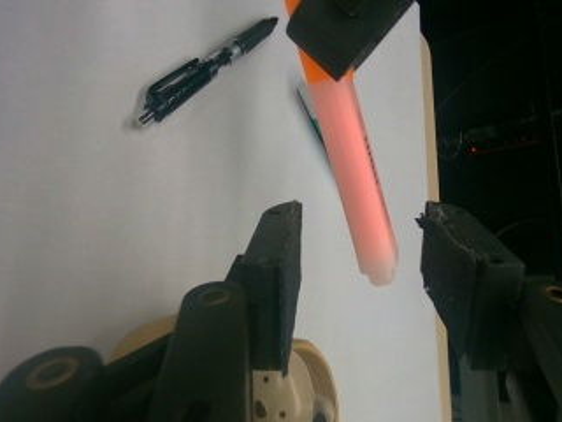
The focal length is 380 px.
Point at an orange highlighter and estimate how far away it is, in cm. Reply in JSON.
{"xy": [332, 94], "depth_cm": 12.4}
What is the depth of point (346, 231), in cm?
32.4
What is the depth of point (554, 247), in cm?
101.7
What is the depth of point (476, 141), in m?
1.80
